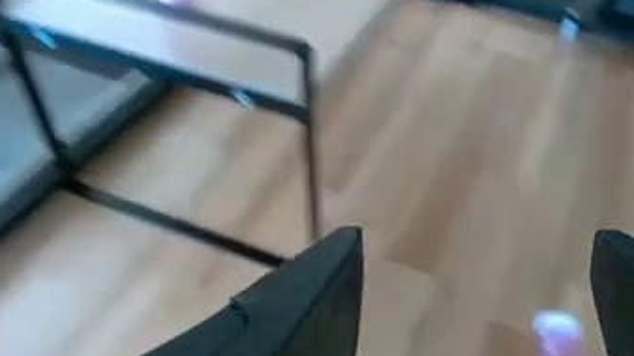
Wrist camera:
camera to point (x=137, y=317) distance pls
405 mm.
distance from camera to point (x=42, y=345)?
395 mm.
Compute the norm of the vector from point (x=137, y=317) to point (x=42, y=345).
52 mm.
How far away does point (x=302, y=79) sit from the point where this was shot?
302 mm.
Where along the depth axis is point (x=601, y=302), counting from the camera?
96 mm.
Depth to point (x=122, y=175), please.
495 mm.
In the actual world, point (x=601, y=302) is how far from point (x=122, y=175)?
443 mm.
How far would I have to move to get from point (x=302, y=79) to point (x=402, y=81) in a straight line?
285 mm.
